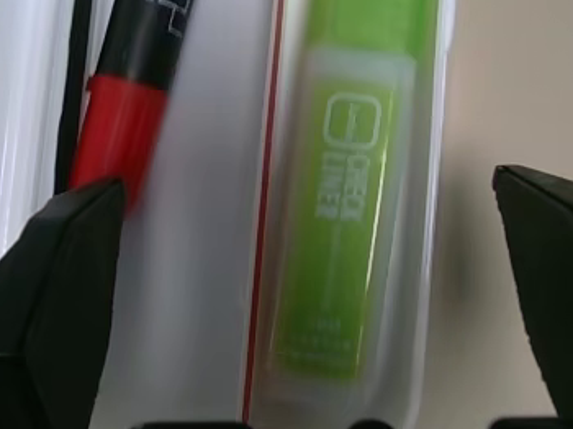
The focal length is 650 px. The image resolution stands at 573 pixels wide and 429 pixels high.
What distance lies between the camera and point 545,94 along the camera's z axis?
15.7 cm

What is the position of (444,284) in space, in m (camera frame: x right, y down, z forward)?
(0.038, 0.016, 0.157)

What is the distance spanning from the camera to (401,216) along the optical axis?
14.8cm

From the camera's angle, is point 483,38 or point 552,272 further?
point 483,38

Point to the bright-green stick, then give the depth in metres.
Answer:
(347, 126), 0.140 metres

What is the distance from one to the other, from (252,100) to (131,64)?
0.098 feet

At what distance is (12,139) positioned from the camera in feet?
0.474

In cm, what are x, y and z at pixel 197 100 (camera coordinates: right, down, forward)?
(-2.1, -2.7, 15.4)

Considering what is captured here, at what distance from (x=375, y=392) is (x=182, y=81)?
0.280 ft

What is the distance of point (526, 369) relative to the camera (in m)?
0.155

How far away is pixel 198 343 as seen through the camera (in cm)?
15.4

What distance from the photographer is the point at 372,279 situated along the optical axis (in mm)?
141

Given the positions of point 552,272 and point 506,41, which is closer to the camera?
point 552,272

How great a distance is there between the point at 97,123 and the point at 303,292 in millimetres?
59

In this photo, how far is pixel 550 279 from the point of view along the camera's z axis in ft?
0.339

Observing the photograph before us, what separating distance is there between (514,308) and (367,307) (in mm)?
39

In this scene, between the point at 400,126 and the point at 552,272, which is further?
the point at 400,126

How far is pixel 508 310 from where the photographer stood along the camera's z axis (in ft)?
0.511
